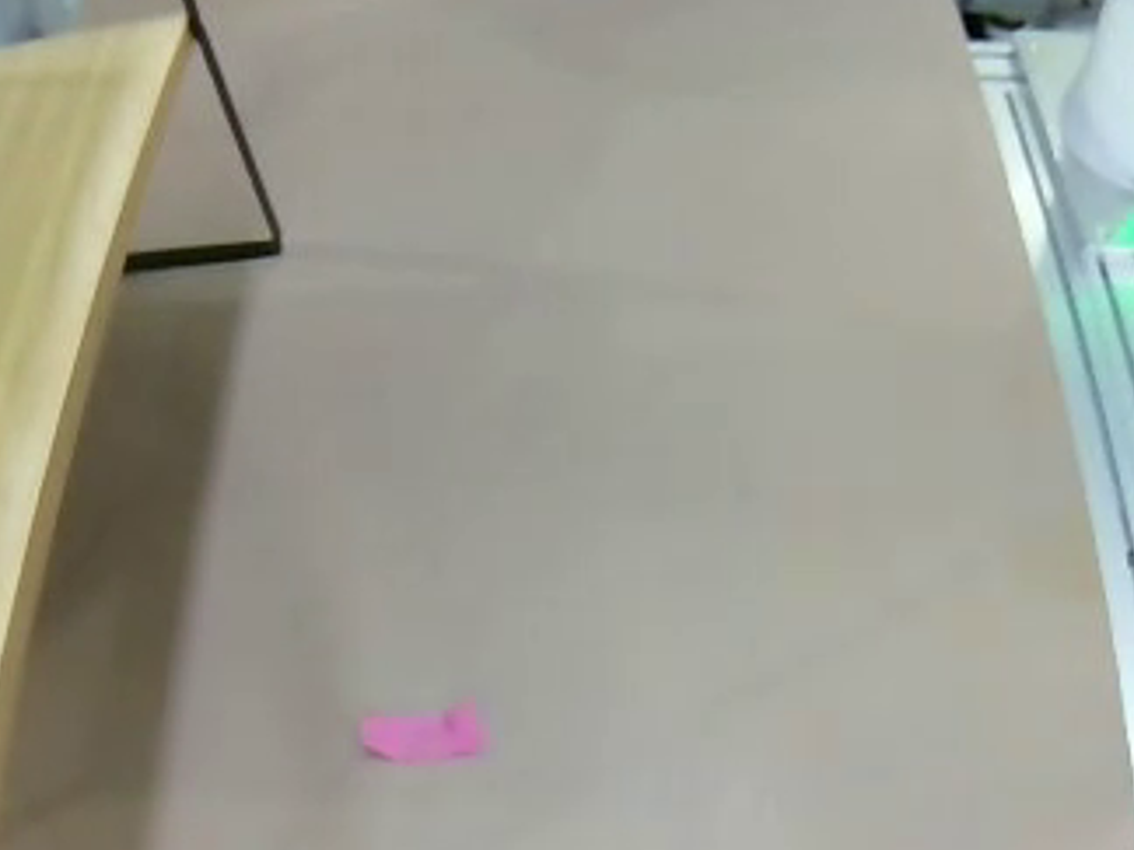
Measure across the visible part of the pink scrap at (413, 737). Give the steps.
Real span ≈ 5.1 cm
Opposite edges: (362, 744), (483, 729)
Span in pixels = √((483 − 362)² + (744 − 729)²) = 122 px
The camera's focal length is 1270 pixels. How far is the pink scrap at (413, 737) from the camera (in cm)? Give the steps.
Distance from the camera = focal length × real span / span in pixels = 1270 × 5.1 / 122 = 53.1 cm
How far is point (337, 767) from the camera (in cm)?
52.0
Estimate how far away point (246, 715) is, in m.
0.54
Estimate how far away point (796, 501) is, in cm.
55.5
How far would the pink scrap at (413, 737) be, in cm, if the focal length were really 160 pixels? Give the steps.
Distance from the camera = focal length × real span / span in pixels = 160 × 5.1 / 122 = 6.7 cm
